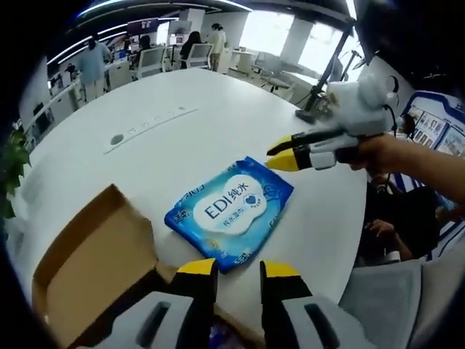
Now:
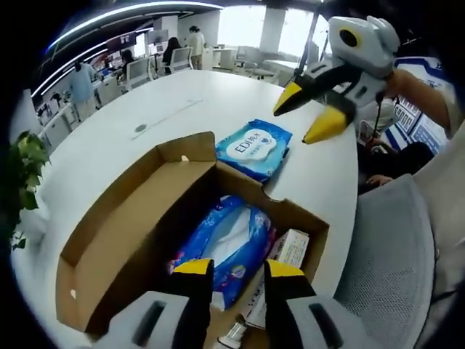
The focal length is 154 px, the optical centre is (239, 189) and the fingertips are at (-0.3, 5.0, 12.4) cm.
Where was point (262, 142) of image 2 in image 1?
[247, 202]
